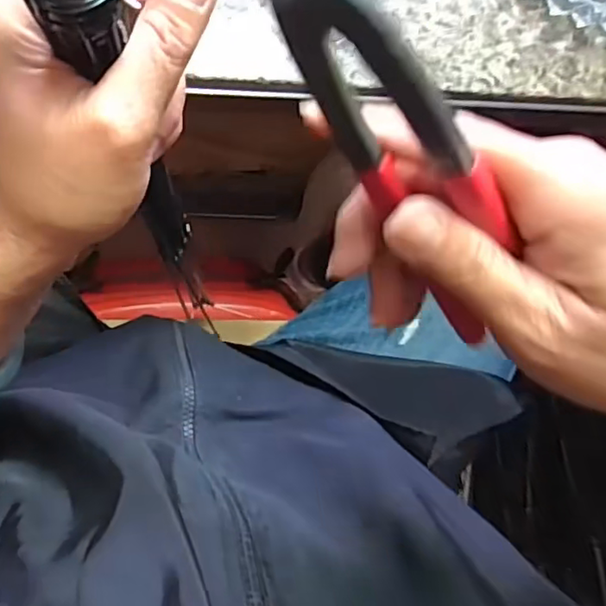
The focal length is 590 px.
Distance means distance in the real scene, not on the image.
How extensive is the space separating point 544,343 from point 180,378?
0.809ft

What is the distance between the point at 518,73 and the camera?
14.18 inches

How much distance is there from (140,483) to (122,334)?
203 mm

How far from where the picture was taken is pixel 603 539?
1118mm

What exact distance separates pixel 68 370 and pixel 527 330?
298 millimetres

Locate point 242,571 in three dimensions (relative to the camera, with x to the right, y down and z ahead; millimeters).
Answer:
(-29, 101, 249)

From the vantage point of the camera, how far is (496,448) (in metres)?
1.18

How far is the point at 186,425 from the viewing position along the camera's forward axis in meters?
0.37

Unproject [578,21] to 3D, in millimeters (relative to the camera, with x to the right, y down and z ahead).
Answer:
(146, -161, 359)

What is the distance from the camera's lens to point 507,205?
0.18 metres

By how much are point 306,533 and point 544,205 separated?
0.634 ft

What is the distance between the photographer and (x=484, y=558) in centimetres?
31.6

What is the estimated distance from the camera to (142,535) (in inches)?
8.30

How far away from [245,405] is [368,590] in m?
0.15

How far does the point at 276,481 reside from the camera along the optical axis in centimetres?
34.8

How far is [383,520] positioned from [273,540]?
5.3 centimetres

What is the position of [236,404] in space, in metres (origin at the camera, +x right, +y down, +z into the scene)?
(-0.049, 0.062, 0.393)

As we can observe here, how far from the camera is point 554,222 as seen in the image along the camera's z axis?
178 millimetres
